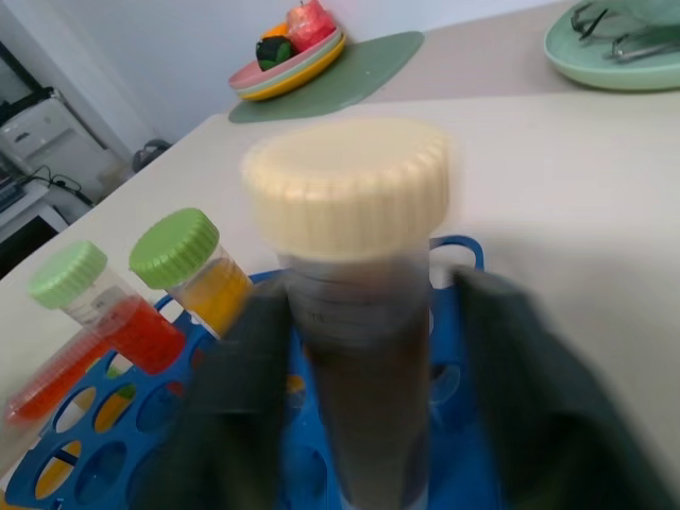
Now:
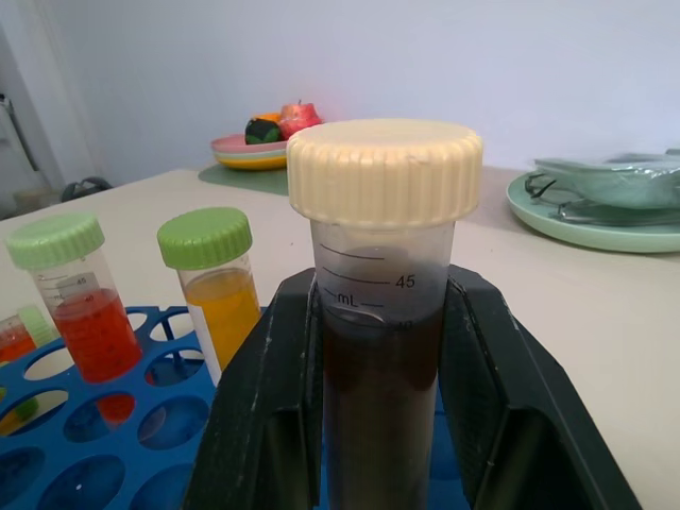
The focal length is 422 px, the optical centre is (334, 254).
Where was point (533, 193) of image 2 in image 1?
[583, 32]
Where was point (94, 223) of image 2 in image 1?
[89, 252]
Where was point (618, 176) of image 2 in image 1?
out of view
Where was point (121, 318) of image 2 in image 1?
[153, 317]
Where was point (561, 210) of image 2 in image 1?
[616, 48]
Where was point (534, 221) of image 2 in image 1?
[581, 76]
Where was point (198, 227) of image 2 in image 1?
[161, 244]
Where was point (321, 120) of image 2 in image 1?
[332, 14]
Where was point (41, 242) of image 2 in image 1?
[53, 285]
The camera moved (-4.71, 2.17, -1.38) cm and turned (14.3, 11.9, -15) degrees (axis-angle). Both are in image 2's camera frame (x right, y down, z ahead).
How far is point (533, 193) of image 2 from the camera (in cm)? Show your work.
Match in image 1: (583, 32)
Lens distortion: small
With the camera's turn undone = (583, 32) rotated by (-14.3, -11.9, 15) degrees = (491, 214)
Parallax in x = 491 − 533 = -42 px
Pixels from centre = 491 − 334 = 157 px
Depth = (focal length × move right − pixels from centre × move ahead) / parallax = (422 × (-4.71) − 157 × (-1.38)) / (-42) = (-1987.62 − (-216.66)) / (-42) = -1770.96 / (-42) = 42.2 cm
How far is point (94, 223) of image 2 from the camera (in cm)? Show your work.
Match in image 1: (89, 252)
Lens distortion: small
With the camera's turn undone = (89, 252) rotated by (-14.3, -11.9, 15) degrees = (-54, 278)
Parallax in x = -54 − 94 = -148 px
Pixels from centre = -54 − 334 = -388 px
Depth = (focal length × move right − pixels from centre × move ahead) / parallax = (422 × (-4.71) − (-388) × (-1.38)) / (-148) = (-1987.62 − 535.44) / (-148) = -2523.06 / (-148) = 17.0 cm
